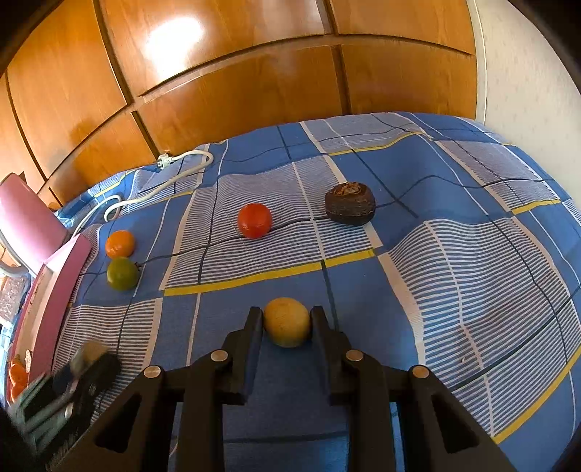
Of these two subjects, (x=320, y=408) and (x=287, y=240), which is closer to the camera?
(x=320, y=408)

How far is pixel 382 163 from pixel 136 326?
288 millimetres

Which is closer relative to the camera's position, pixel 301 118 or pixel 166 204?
pixel 166 204

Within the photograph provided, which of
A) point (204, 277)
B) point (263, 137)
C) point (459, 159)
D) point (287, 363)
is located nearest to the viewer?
point (287, 363)

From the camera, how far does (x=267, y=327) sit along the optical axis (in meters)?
0.112

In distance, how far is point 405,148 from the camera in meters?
0.215

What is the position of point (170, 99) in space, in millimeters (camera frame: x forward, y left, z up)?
(300, 213, 284)

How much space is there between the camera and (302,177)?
22.7 cm

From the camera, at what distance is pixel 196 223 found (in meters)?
0.217

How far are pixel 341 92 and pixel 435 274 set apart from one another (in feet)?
1.259

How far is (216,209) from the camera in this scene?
22.3cm

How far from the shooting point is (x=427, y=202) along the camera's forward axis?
14.3 cm

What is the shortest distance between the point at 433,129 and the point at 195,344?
416 millimetres

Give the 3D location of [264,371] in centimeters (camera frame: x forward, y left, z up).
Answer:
(10.8, 1.1, -6.4)

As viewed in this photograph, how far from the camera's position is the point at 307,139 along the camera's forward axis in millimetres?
290

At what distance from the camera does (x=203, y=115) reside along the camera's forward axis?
1.109 feet

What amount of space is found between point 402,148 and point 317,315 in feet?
0.744
